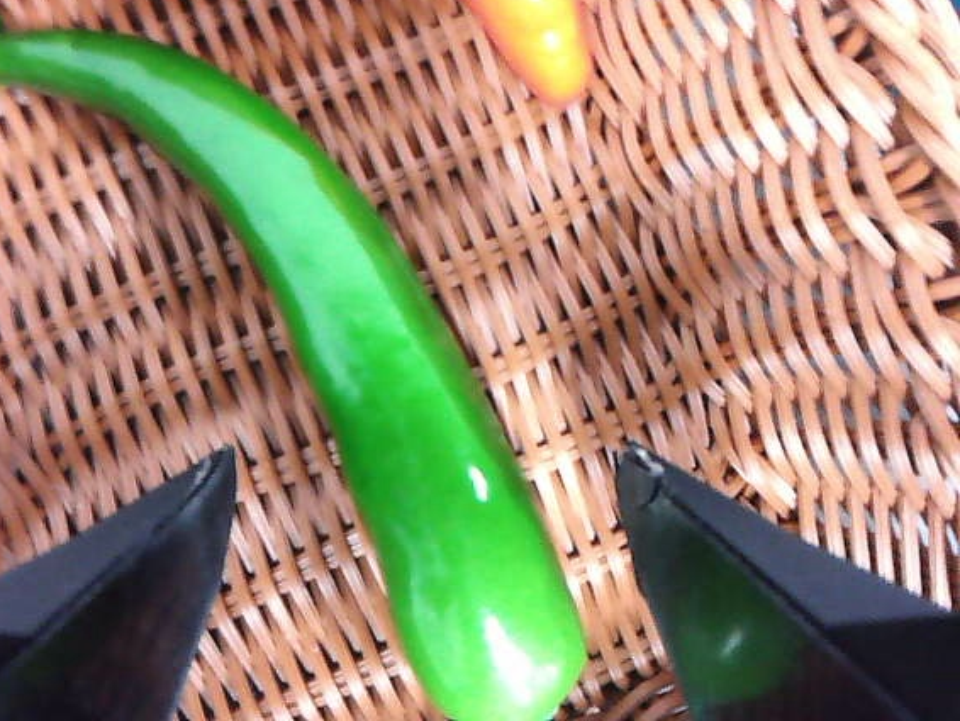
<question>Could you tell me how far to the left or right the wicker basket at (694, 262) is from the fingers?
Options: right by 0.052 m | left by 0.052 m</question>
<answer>right by 0.052 m</answer>
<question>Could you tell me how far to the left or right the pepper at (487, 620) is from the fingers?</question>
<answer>right by 0.009 m</answer>
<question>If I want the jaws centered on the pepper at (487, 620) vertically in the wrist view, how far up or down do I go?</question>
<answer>down by 0.017 m</answer>
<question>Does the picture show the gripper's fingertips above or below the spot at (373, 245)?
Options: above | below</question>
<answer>below</answer>
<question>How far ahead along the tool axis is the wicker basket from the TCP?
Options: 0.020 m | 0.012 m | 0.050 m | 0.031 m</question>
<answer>0.031 m</answer>
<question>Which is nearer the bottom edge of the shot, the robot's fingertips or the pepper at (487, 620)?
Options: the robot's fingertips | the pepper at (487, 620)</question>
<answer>the pepper at (487, 620)</answer>
